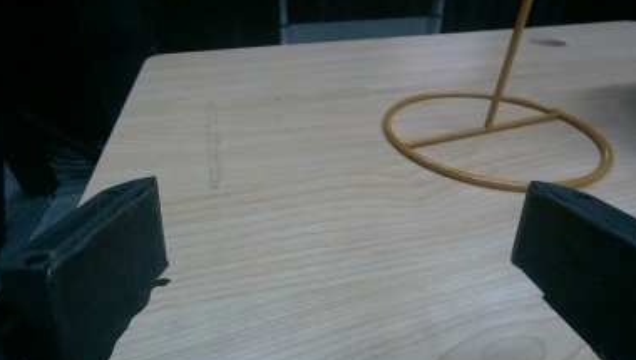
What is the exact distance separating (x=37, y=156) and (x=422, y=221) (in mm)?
1349

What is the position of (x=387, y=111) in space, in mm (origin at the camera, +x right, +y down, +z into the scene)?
(61, -61, 324)

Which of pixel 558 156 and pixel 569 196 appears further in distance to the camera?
pixel 558 156

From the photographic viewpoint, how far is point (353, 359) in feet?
0.432

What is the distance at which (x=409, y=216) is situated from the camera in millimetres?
201

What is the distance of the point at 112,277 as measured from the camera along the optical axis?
0.218 feet

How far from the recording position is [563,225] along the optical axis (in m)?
0.079

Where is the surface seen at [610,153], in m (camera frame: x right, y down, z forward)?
(0.198, -0.018, 0.253)

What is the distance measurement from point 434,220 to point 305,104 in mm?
181

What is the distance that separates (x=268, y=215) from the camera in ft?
0.658

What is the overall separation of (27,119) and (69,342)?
1354mm

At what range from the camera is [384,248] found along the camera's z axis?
0.180 metres

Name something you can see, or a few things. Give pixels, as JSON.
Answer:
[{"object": "wire stand", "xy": [499, 138]}]

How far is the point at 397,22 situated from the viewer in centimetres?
176.4

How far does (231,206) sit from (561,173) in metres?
0.209

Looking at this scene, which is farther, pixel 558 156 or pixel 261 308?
pixel 558 156

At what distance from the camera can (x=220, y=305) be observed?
0.150 m
